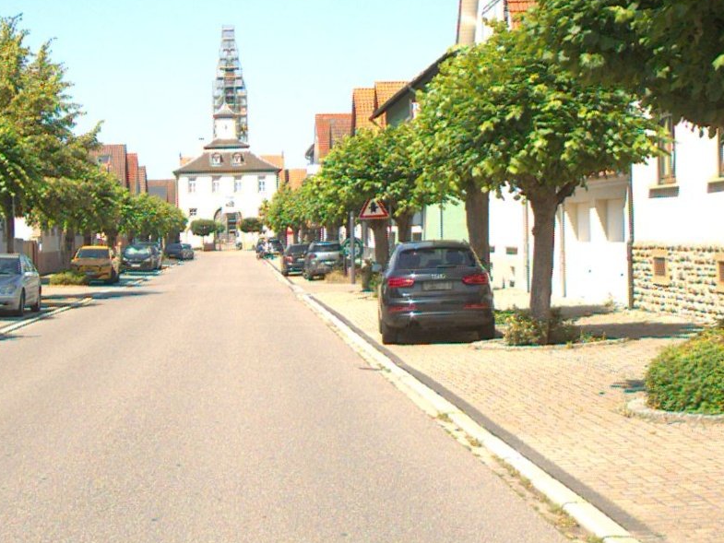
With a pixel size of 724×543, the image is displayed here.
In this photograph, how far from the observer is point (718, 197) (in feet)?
80.5

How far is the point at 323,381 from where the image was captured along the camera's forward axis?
57.3 ft

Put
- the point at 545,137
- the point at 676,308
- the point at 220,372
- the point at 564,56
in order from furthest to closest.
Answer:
the point at 676,308 > the point at 545,137 > the point at 220,372 > the point at 564,56

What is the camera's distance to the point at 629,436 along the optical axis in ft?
39.7

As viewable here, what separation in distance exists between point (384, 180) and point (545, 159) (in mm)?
18831

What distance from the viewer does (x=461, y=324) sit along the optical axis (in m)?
24.1

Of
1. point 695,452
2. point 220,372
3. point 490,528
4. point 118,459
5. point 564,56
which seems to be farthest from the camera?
point 220,372

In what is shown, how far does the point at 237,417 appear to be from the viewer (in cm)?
1338

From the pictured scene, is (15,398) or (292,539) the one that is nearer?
(292,539)

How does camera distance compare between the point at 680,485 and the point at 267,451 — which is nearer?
the point at 680,485

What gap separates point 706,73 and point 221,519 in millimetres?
6695

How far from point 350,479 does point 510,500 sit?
1.13 metres

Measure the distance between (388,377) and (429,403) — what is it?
2759mm

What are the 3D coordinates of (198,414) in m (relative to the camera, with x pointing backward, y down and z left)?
(-13.61, 1.25, 1.50)

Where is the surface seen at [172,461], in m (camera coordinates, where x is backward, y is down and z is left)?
(-10.50, 1.28, 1.34)

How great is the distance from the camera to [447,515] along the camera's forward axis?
881 cm

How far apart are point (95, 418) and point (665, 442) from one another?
4.86 m

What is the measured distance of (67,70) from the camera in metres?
45.6

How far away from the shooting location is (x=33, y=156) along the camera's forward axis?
147 ft

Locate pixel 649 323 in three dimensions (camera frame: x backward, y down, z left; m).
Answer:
(-25.42, 0.82, -4.78)

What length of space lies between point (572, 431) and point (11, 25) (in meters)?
36.4

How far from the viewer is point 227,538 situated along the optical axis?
7870mm

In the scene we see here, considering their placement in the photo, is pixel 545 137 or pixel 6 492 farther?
pixel 545 137
